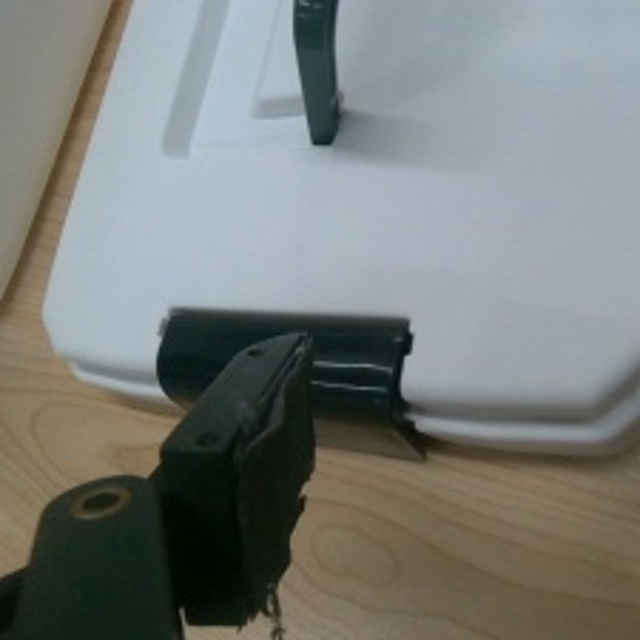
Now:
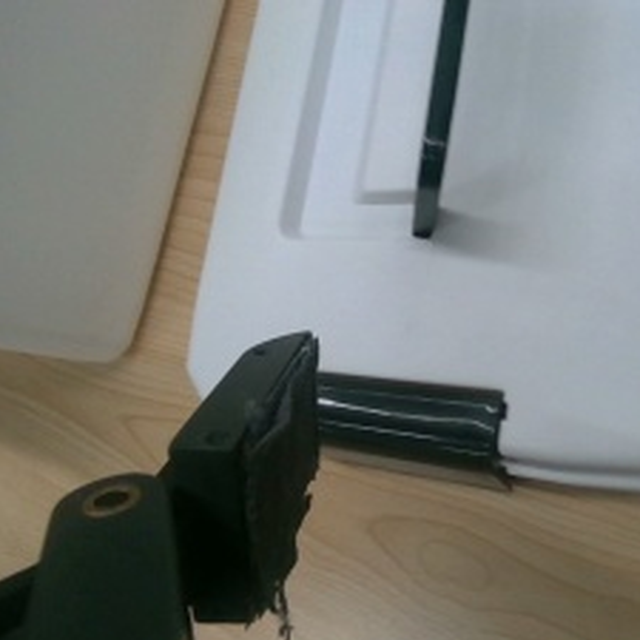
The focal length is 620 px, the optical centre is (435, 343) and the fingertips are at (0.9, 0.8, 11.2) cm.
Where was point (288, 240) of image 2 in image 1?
[170, 160]
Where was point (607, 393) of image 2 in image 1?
[536, 317]
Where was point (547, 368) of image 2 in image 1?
[463, 289]
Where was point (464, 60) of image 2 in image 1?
out of view
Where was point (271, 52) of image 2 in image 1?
out of view
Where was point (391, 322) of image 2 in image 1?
[278, 246]
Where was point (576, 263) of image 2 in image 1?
[500, 162]
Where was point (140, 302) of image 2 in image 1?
[15, 257]
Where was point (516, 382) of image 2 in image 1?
[423, 309]
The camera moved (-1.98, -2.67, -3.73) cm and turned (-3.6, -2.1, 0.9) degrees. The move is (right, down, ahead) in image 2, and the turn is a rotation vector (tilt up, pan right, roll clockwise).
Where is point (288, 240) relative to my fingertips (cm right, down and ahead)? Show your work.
In image 1: (170, 160)
Lens distortion: small
With the camera's turn undone = (170, 160) rotated by (3.6, 2.1, -0.9) degrees = (188, 124)
Parallax in y = 124 − 240 = -116 px
Pixels from centre = 124 − 343 = -219 px
Depth = (focal length × move down − pixels from centre × move ahead) / parallax = (620 × (-2.67) − (-219) × (-3.73)) / (-116) = (-1655.4 − 816.87) / (-116) = -2472.27 / (-116) = 21.3 cm
Right of the camera = (x − centre x) × depth / focal length = (288 − 435) × 21.3 / 620 = -5.1 cm
Down from the camera = (y − centre y) × depth / focal length = (240 − 343) × 21.3 / 620 = -3.5 cm
From the fingertips = (right, down, depth) − fingertips = (-5.1, -3.5, 21.3) − (0.9, 0.8, 11.2) = (-6.0, -4.3, 10.1) cm
Is that point where the fingertips would close? no
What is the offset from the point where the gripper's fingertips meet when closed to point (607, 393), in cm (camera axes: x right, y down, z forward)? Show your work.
In image 1: (536, 317)
Lens distortion: small
With the camera's turn undone = (536, 317) rotated by (3.6, 2.1, -0.9) degrees = (559, 276)
Parallax in y = 276 − 393 = -117 px
Pixels from centre = 276 − 343 = -67 px
Depth = (focal length × move down − pixels from centre × move ahead) / parallax = (620 × (-2.67) − (-67) × (-3.73)) / (-117) = (-1655.4 − 249.91) / (-117) = -1905.31 / (-117) = 16.3 cm
Right of the camera = (x − centre x) × depth / focal length = (607 − 435) × 16.3 / 620 = 4.5 cm
Down from the camera = (y − centre y) × depth / focal length = (393 − 343) × 16.3 / 620 = 1.3 cm
From the fingertips = (right, down, depth) − fingertips = (4.5, 1.3, 16.3) − (0.9, 0.8, 11.2) = (3.6, 0.5, 5.1) cm
Is that point where the fingertips would close? no
